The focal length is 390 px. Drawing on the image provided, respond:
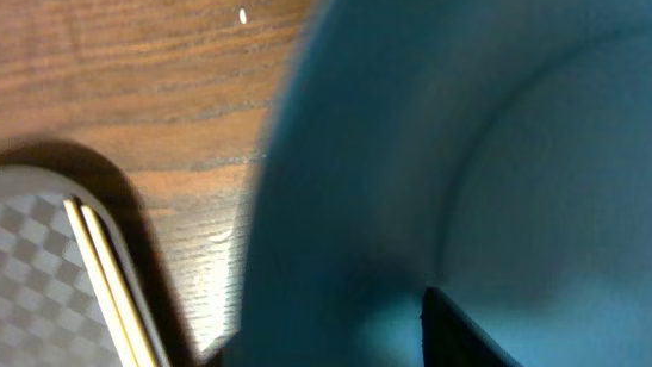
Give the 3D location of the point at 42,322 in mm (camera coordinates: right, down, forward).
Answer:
(-159, 78, 223)

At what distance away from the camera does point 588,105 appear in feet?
0.33

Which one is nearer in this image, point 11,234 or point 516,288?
point 516,288

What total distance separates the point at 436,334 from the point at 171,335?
7.65 inches

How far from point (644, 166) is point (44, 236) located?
10.42 inches

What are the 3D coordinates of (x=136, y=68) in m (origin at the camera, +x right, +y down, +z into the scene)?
(-0.095, -0.058, 0.198)

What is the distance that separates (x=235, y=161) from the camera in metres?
0.20

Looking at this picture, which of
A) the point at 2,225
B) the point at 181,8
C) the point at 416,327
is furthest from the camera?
the point at 2,225

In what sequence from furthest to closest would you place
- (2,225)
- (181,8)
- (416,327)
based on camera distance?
(2,225)
(181,8)
(416,327)

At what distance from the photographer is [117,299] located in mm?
217

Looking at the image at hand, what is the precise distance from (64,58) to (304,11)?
0.405 feet

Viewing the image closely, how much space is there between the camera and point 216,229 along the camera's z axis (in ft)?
0.69

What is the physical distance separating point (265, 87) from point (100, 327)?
16.2 cm

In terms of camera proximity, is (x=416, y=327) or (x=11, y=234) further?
(x=11, y=234)

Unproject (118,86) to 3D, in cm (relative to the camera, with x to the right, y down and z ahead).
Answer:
(-10.5, -4.9, 20.0)

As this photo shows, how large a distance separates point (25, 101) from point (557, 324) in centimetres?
25.5

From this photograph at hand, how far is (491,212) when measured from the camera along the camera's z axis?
0.342ft

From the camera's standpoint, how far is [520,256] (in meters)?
0.11

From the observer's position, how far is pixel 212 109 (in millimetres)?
199

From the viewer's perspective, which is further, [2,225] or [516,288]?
[2,225]

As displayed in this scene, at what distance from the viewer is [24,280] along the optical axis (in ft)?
0.72

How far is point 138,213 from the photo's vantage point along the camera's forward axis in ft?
0.69
